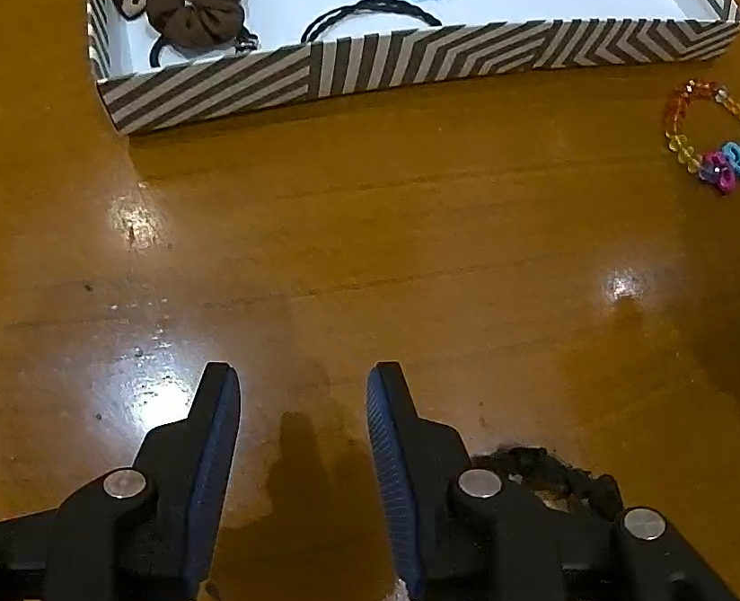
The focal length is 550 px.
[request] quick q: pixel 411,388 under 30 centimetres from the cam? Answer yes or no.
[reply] yes
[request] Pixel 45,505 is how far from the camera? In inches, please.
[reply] The camera is 6.2 inches from pixel 45,505.
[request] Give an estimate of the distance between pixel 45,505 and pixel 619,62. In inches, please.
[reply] ~12.3 inches
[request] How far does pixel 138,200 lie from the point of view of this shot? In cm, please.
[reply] Somewhere near 19.3 centimetres.
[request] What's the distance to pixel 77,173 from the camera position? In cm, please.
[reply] Maybe 19.2 centimetres.
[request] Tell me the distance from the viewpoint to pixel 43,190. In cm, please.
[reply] Its depth is about 18.8 centimetres.
